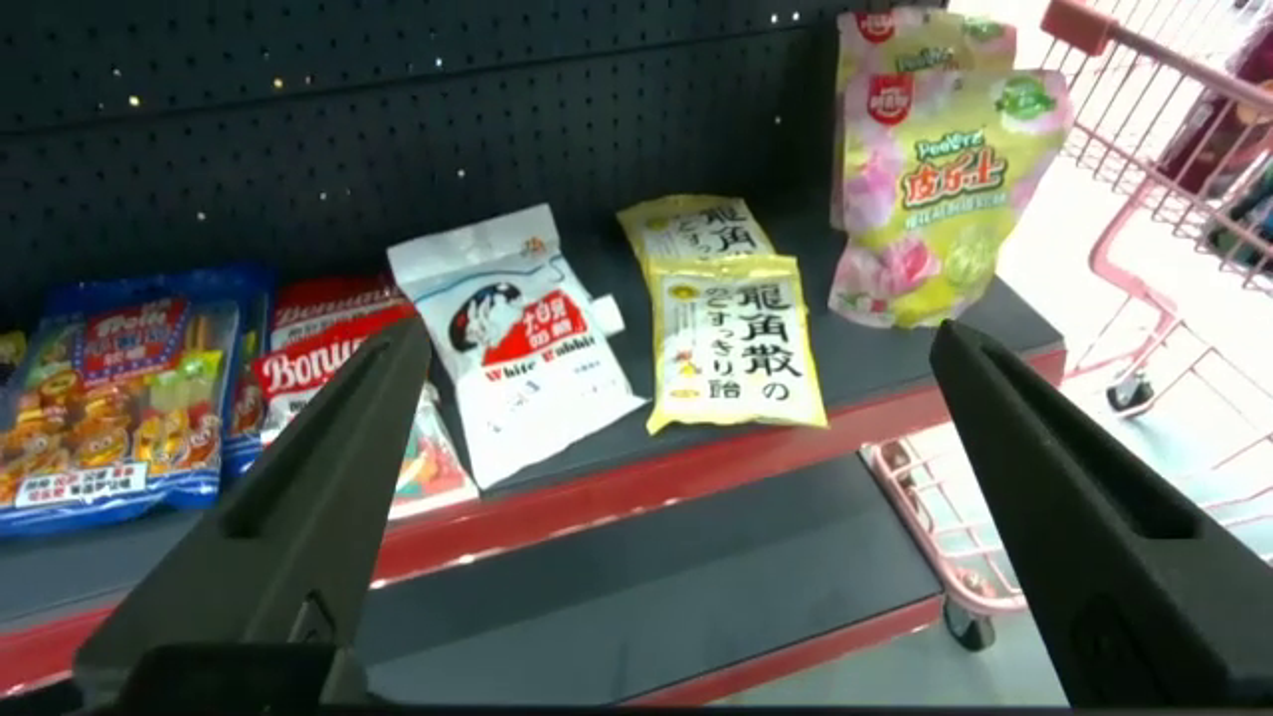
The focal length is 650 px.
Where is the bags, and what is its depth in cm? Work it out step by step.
Pixel: (516, 349)
Edges: (443, 366), (610, 302)
Size in the image = √((610 − 443)² + (366 − 302)²) = 179 px
True size ≈ 14.2 cm
Depth = focal length × true size ÷ size in the image = 650 × 14.2 ÷ 179 = 51.6 cm
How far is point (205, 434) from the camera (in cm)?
44.7
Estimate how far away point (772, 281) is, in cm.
57.6
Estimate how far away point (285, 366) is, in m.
0.470
